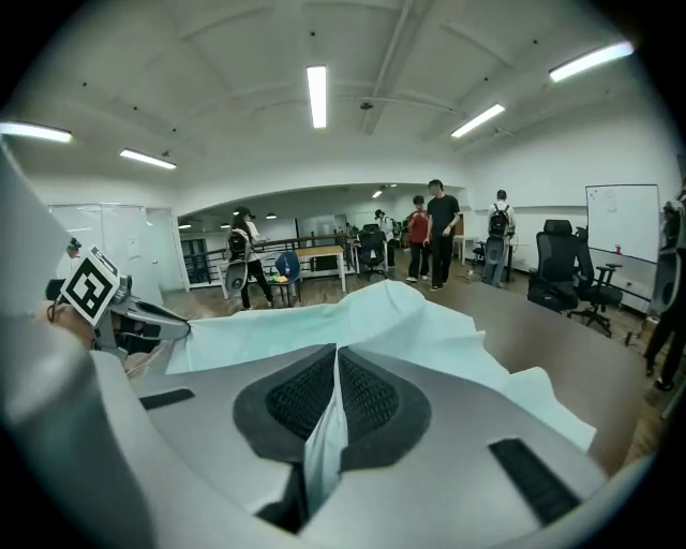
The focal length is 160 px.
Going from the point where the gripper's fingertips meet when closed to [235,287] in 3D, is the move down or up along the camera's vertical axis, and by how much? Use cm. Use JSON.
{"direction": "down", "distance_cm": 19.1}

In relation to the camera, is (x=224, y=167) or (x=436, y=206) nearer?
(x=436, y=206)

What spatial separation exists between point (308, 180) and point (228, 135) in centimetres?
221.7

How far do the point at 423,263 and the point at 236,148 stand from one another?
4.83 m

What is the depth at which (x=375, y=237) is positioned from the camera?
9.898ft

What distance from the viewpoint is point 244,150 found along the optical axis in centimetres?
286.6

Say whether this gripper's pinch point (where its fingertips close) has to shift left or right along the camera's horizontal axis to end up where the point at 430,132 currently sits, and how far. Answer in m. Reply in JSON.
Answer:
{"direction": "right", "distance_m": 2.054}

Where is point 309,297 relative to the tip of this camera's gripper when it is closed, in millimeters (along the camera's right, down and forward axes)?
(-511, 417, 2573)

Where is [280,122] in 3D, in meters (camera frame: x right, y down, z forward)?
(-1.257, -3.100, 2.603)

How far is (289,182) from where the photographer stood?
3.23 metres

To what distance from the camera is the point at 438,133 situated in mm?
2547

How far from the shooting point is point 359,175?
3.30 meters

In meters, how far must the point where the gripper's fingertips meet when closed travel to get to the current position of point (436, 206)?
2.84

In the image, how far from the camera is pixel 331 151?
3.11 meters

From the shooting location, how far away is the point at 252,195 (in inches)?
126.38

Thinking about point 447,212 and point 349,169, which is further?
point 349,169

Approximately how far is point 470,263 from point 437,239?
91.11 inches

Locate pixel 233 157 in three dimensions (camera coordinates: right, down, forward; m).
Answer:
(-2.451, -2.586, 2.875)

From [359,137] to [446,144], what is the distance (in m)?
2.32

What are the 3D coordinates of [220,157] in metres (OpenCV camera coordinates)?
(-2.809, -2.646, 2.826)

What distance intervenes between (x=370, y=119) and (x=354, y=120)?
36.1 centimetres

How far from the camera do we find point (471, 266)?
3363 mm

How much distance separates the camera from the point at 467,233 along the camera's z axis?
3.79 m

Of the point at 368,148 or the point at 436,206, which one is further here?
the point at 368,148

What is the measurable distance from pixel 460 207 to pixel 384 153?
259.6 cm
